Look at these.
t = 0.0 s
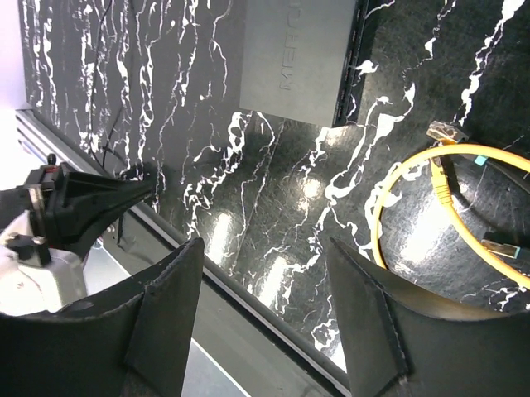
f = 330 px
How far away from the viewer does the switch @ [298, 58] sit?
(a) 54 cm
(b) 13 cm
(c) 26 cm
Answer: c
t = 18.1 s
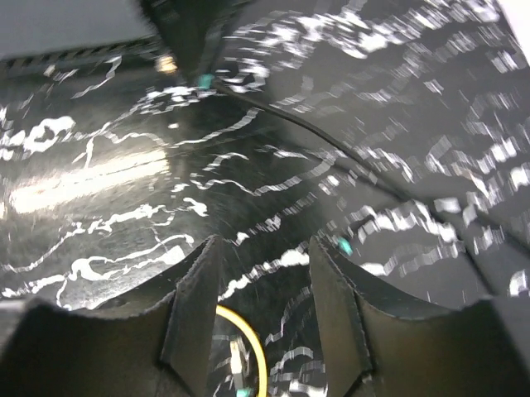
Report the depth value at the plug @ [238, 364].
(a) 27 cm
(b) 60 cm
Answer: a
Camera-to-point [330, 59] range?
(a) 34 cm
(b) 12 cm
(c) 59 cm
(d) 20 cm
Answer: a
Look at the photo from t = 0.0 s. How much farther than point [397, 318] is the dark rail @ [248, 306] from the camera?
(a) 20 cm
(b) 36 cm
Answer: b
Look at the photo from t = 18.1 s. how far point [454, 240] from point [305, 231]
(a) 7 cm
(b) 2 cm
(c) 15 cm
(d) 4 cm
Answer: c
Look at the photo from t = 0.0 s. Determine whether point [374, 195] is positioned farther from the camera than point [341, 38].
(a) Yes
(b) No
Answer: a
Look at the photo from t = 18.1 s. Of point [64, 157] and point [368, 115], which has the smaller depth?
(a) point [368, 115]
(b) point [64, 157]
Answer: b
